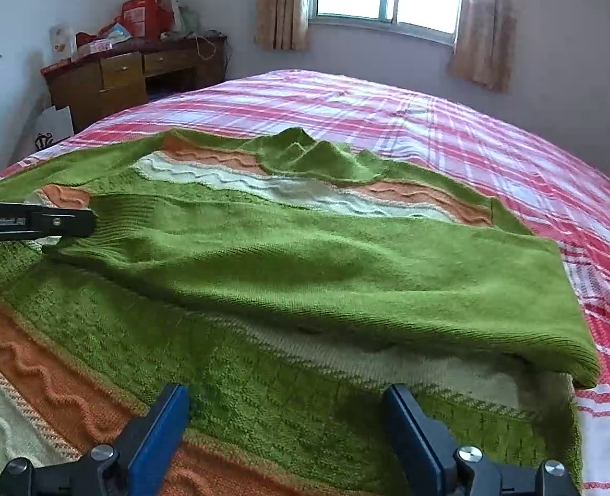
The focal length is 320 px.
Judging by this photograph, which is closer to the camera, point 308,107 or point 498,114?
point 308,107

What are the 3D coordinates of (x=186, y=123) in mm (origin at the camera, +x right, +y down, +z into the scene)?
(-163, -184, 414)

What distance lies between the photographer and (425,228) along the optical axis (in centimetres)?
20.3

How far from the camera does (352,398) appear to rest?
0.359ft

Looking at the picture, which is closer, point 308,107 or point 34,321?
point 34,321

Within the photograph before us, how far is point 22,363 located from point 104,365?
0.05 metres

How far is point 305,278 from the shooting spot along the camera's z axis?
0.15 meters

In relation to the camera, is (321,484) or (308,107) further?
(308,107)

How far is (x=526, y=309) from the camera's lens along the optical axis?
13.6cm

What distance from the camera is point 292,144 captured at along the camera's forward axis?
309 millimetres

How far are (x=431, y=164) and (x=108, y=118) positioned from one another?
602mm

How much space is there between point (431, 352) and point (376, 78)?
207.3cm

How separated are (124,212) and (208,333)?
12.1 cm

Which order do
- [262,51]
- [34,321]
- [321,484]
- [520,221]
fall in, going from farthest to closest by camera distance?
[262,51]
[520,221]
[34,321]
[321,484]

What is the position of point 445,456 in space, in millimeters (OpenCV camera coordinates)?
(37, 50, 62)

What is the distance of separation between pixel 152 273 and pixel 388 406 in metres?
0.12

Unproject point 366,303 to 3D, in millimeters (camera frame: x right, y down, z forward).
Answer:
(27, 24, 138)

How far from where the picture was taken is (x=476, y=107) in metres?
1.64

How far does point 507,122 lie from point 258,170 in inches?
77.74

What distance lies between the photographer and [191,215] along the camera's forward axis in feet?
0.67

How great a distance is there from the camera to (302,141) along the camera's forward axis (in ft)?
1.10

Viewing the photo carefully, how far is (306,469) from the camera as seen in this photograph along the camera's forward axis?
3.39 inches

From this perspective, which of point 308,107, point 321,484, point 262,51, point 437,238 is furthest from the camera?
point 262,51
